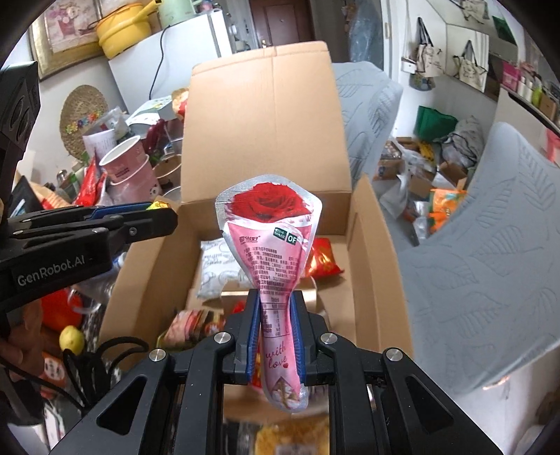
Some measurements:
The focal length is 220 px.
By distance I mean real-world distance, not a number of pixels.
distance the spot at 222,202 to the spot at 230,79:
25 cm
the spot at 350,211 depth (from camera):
26 cm
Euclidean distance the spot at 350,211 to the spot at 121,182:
36 cm
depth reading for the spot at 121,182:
28 cm
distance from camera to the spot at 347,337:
22 cm
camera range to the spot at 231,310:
21 cm
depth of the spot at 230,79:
25 cm
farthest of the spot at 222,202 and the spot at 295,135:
The spot at 295,135
